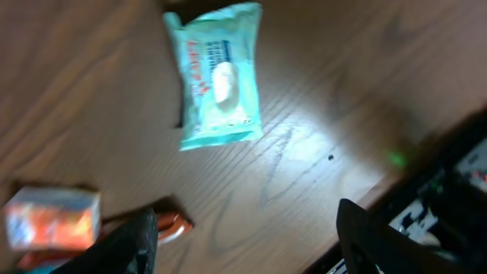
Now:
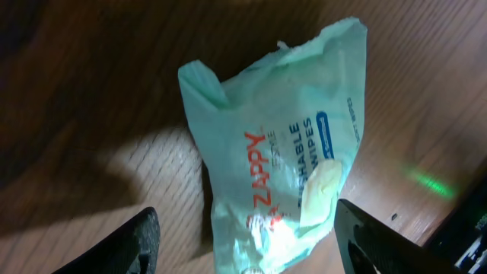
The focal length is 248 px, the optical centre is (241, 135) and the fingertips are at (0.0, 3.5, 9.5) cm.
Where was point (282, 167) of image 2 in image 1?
[203, 59]
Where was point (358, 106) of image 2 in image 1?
[250, 42]
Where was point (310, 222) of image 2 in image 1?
[221, 98]
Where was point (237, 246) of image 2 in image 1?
[190, 109]
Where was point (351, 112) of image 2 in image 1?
[245, 44]
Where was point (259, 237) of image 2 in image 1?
[196, 99]
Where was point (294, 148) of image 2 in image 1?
[207, 51]
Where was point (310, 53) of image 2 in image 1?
[224, 15]
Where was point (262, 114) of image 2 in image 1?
[193, 34]
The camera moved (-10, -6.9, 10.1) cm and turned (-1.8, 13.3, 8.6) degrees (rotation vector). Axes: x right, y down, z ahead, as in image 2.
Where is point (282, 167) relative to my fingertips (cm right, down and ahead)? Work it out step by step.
Same point in image 1: (203, 59)
Lens distortion: small
With the camera's turn undone = (203, 59) rotated by (1.8, -13.3, -8.6) degrees = (127, 56)
Parallax in x = 127 - 282 = -155 px
Pixels from centre = 127 - 241 = -114 px
Depth = (focal length × move right - pixels from centre × move ahead) / parallax = (248 × (-10) - (-114) × 10.1) / (-155) = (-2480 - (-1151.4)) / (-155) = -1328.6 / (-155) = 8.6 cm
Right of the camera = (x - centre x) × depth / focal length = (282 - 241) × 8.6 / 248 = 1.4 cm
Down from the camera = (y - centre y) × depth / focal length = (167 - 135) × 8.6 / 248 = 1.1 cm
From the fingertips = (right, down, depth) - fingertips = (1.4, 1.1, 8.6) - (0.0, 3.5, 9.5) = (1.4, -2.4, -0.9) cm
If I closed now, would that point be between the fingertips? no
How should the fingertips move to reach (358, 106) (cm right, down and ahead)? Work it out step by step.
Same point in image 1: (250, 42)
Lens distortion: small
With the camera's turn undone = (250, 42) rotated by (1.8, -13.3, -8.6) degrees = (176, 35)
Parallax in x = 176 - 358 = -182 px
Pixels from centre = 176 - 241 = -65 px
Depth = (focal length × move right - pixels from centre × move ahead) / parallax = (248 × (-10) - (-65) × 10.1) / (-182) = (-2480 - (-656.5)) / (-182) = -1823.5 / (-182) = 10.0 cm
Right of the camera = (x - centre x) × depth / focal length = (358 - 241) × 10.0 / 248 = 4.7 cm
Down from the camera = (y - centre y) × depth / focal length = (106 - 135) × 10.0 / 248 = -1.2 cm
From the fingertips = (right, down, depth) - fingertips = (4.7, -1.2, 10.0) - (0.0, 3.5, 9.5) = (4.7, -4.7, 0.5) cm
If I closed now, would that point be between the fingertips? no
